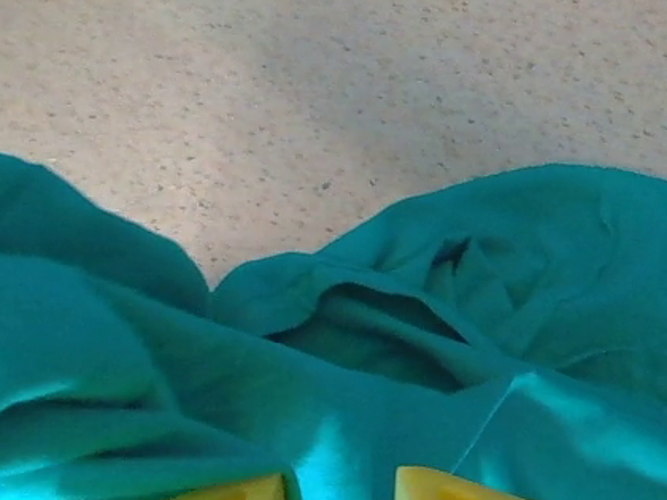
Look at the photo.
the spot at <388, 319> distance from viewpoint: 26.0 centimetres
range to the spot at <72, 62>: 46.4 centimetres
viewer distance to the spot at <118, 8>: 48.2 centimetres
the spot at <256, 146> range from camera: 39.0 centimetres
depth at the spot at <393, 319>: 26.1 centimetres
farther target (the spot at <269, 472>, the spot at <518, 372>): the spot at <518, 372>
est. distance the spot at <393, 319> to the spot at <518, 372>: 5.7 centimetres
